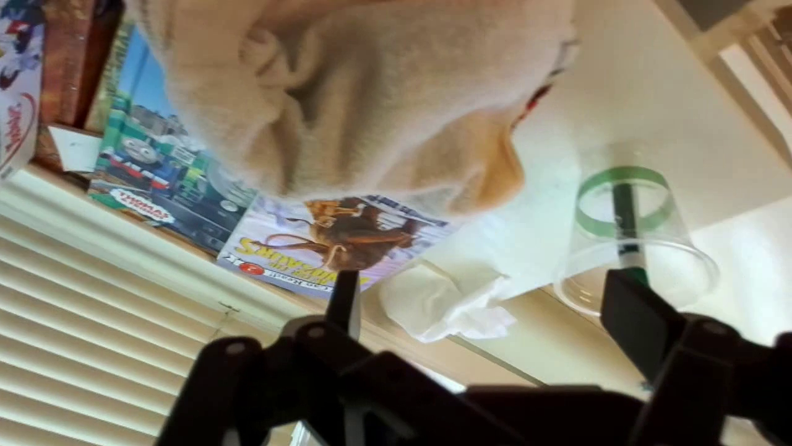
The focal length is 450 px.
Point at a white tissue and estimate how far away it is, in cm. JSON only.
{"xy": [427, 305], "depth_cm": 53.5}
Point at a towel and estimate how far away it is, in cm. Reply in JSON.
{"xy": [350, 98], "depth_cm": 20.2}
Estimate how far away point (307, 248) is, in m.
0.407
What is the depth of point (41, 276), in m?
0.432
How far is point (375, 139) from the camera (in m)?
0.202
